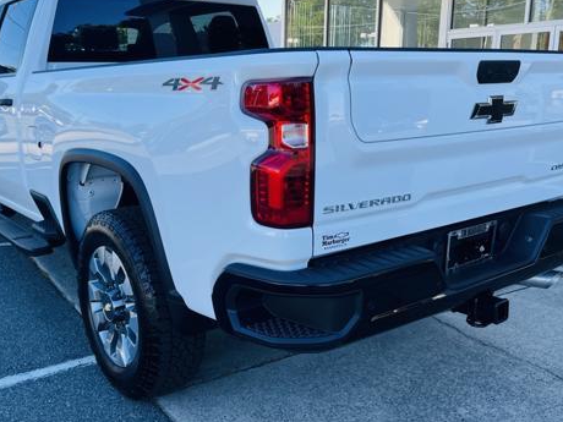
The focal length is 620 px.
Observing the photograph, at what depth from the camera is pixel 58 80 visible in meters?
3.35

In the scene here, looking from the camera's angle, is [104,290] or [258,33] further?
[258,33]

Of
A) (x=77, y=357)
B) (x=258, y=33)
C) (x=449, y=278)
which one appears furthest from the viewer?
(x=258, y=33)

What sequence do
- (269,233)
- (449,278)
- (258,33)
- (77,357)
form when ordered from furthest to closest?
(258,33), (77,357), (449,278), (269,233)

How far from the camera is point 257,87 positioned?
84.2 inches

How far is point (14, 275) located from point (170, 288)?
110 inches

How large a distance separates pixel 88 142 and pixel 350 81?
148cm

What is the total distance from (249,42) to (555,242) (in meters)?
2.74

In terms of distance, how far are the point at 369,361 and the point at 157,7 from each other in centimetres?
279

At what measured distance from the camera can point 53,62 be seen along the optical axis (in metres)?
3.91

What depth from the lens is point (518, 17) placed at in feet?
31.8

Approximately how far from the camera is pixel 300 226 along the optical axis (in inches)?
86.0

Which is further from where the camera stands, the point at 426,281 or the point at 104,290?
the point at 104,290

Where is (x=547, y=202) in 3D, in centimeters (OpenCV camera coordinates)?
(136, -5, 327)

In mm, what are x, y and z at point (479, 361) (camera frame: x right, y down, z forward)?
(1107, 845, 3572)

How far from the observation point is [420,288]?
2.44 meters

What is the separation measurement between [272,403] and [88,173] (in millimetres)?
1575

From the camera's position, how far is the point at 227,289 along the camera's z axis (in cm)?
232

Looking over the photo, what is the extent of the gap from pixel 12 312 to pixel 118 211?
1712 millimetres

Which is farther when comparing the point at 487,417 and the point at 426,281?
the point at 487,417

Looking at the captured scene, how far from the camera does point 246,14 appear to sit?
4.84m

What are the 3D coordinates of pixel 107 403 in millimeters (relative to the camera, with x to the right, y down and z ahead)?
(-862, 949, 3052)

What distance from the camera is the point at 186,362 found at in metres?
2.92
